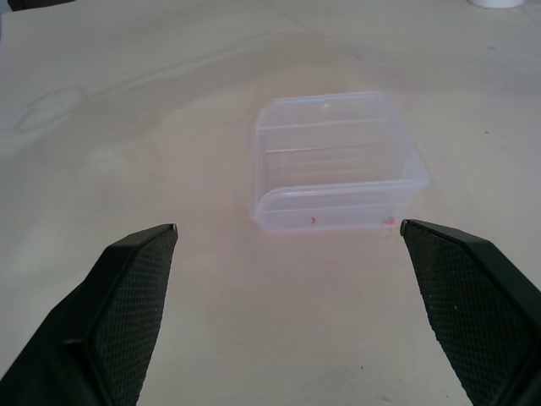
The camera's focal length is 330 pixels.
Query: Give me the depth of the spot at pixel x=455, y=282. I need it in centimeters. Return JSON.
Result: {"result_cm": 7.5}
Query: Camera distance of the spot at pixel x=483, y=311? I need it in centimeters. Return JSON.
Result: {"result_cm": 6.6}
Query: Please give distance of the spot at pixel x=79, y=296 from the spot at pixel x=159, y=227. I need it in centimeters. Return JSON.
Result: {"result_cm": 3.7}
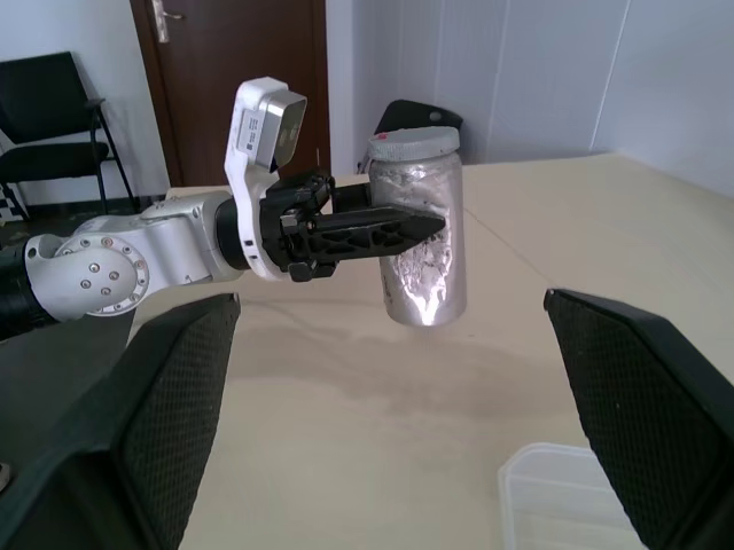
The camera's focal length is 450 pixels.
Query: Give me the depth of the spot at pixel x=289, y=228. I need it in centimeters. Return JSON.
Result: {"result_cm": 25.2}
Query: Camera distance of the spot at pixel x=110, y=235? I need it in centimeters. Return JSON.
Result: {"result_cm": 26.3}
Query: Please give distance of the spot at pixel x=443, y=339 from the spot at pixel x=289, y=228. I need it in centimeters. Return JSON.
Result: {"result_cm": 18.9}
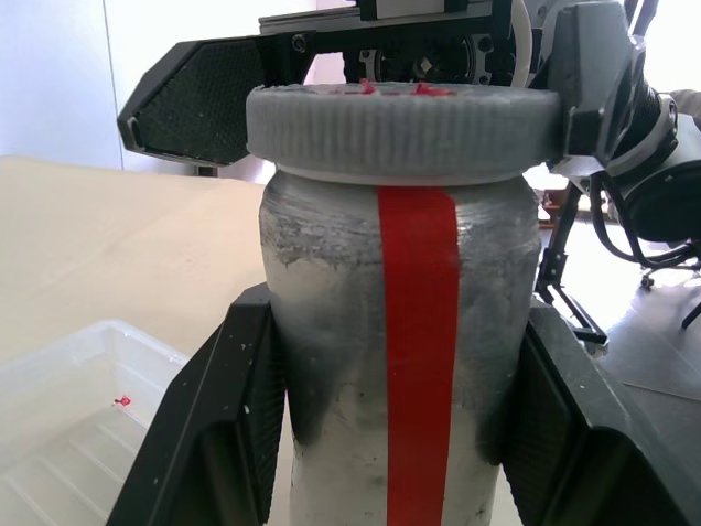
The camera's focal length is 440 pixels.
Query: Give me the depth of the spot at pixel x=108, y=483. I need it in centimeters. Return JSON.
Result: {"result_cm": 21.0}
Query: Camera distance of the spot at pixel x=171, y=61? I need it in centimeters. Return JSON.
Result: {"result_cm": 8.7}
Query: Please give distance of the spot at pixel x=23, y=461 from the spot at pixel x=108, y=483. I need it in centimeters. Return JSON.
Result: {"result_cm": 4.7}
